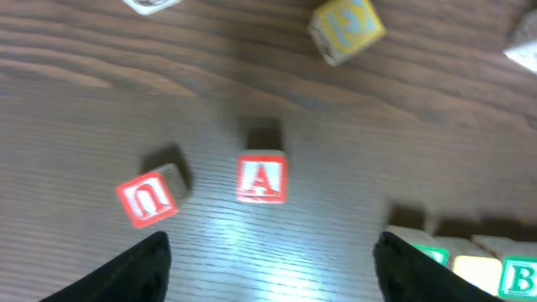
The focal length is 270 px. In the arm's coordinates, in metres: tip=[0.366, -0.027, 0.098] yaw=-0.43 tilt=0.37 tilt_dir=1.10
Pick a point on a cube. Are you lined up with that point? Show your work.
Cube: at (262, 164)
Spot straight below the gripper: (267, 194)
Offset right in the picture ≈ -0.003 m
Offset up in the picture ≈ 0.019 m
Picture right, in the arm's axes = (cos(yaw), sin(yaw)) = (cos(-0.43), sin(-0.43)) = (0.909, -0.417)
Picture up, in the arm's axes = (-sin(yaw), cos(yaw)) = (0.417, 0.909)
Move = offset right × picture right + offset up × picture up = -0.003 × (0.909, -0.417) + 0.019 × (0.417, 0.909) = (0.005, 0.019) m
Goal = tip + move = (0.366, -0.027) + (0.005, 0.019) = (0.371, -0.008) m
Length of the move = √(0.005² + 0.019²) = 0.01965 m
Lined up (within 0.02 m)? 0.01965 < 0.02, so yes
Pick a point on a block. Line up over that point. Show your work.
Block: at (152, 194)
Spot straight below the gripper: (267, 194)
Offset right in the picture ≈ -0.073 m
Offset up in the picture ≈ -0.002 m
Picture right, in the arm's axes = (cos(yaw), sin(yaw)) = (cos(-0.43), sin(-0.43)) = (0.909, -0.417)
Picture up, in the arm's axes = (-sin(yaw), cos(yaw)) = (0.417, 0.909)
Move = offset right × picture right + offset up × picture up = -0.073 × (0.909, -0.417) + (-0.002) × (0.417, 0.909) = (-0.067, 0.029) m
Goal = tip + move = (0.366, -0.027) + (-0.067, 0.029) = (0.299, 0.002) m
Length of the move = √((-0.067)² + 0.029²) = 0.073 m
Already lined up (within 0.02 m)? 0.073 ≥ 0.02, so no
